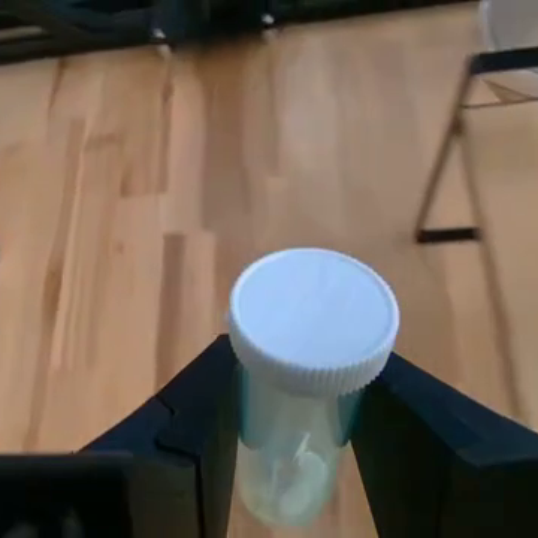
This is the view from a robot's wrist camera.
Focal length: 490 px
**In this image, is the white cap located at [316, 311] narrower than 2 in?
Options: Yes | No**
Yes

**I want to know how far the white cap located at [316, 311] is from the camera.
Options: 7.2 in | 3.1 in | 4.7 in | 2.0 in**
3.1 in

